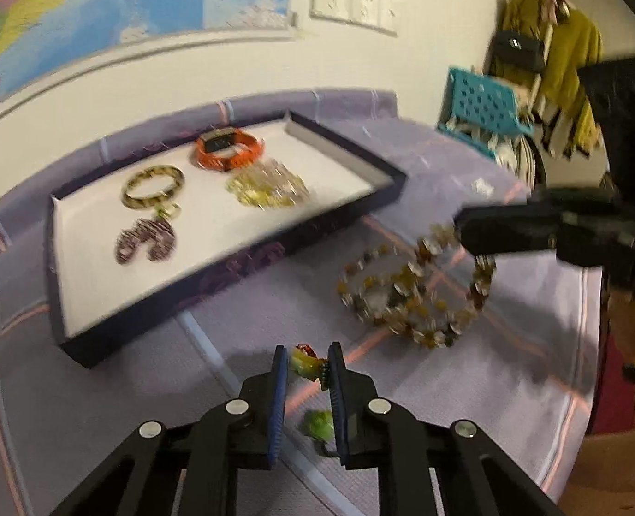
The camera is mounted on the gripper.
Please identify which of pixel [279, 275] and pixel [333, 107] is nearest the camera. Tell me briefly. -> Pixel [279, 275] is the nearer one.
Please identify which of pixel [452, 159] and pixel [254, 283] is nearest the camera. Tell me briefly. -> Pixel [254, 283] is the nearer one.
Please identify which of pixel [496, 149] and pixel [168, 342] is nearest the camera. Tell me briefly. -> Pixel [168, 342] is the nearer one.
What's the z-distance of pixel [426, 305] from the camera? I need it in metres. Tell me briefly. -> Depth: 0.183 m.
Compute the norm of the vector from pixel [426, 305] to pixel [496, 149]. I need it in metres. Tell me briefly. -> Estimated: 0.852 m.
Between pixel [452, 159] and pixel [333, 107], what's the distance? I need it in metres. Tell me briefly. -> Approximately 0.227 m.
